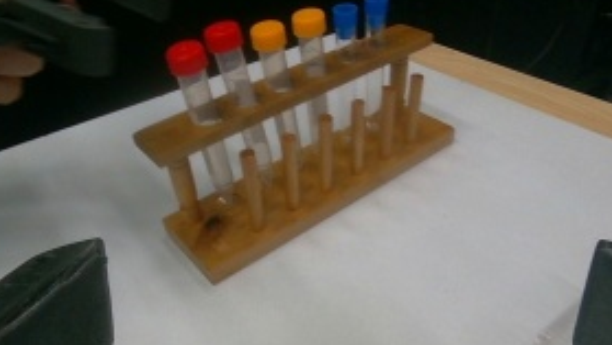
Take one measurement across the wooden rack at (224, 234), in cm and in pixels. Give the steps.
True size ~ 19.2 cm
Edge pixels: (180, 205), (419, 107)
Size in pixels = sqrt((419 - 180)**2 + (205 - 107)**2) = 258 px
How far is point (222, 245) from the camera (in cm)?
31.1
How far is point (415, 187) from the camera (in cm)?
36.4
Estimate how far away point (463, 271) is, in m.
0.30
